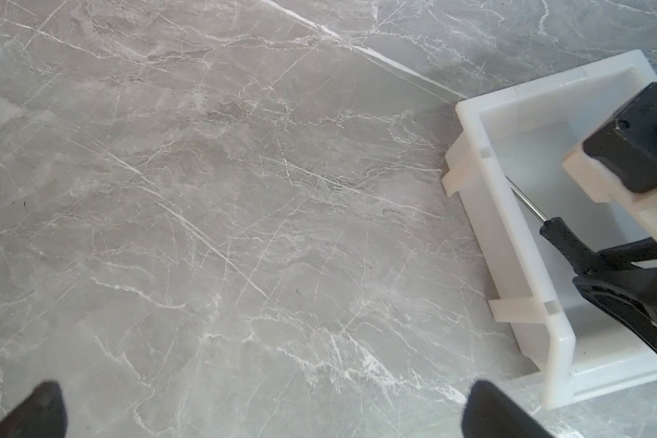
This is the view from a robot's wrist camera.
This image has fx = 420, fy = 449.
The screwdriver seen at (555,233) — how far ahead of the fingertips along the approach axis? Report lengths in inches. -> 6.4 in or so.
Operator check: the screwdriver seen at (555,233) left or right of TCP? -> I'd say right.
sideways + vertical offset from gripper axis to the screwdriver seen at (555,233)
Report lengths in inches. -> You'd move 7.4 in right and 2.8 in down.
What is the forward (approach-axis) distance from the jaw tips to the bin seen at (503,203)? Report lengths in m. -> 0.154 m or so.
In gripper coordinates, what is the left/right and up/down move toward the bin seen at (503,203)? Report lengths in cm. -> The gripper should go 14.1 cm right and 4.3 cm down.
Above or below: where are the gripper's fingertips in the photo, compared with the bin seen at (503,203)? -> The gripper's fingertips appear below the bin seen at (503,203) in the photo.
